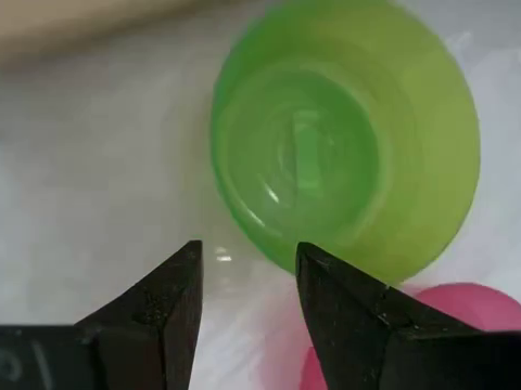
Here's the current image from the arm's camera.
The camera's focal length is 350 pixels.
To centre the magenta bowl located at column 482, row 304, which direction would be productive to pan, left or right? Answer in JSON.
=> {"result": "right"}
If this photo were printed mirror-reversed across a two-page spread, which page would the magenta bowl located at column 482, row 304 be on, left or right? Answer in JSON.
=> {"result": "left"}
If we cropped this photo down to only its right half, would the part of the lime green bowl located at column 344, row 141 still be in it? Answer in JSON.
=> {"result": "yes"}
